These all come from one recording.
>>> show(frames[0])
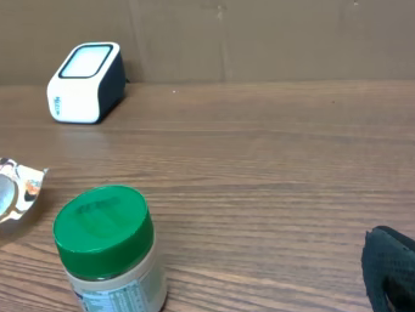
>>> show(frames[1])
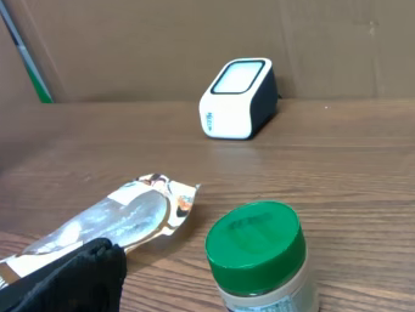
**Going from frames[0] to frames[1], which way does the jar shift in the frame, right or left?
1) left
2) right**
2) right

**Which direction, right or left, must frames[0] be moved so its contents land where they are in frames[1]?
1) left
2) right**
2) right

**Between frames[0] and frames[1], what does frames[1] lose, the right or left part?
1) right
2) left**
1) right

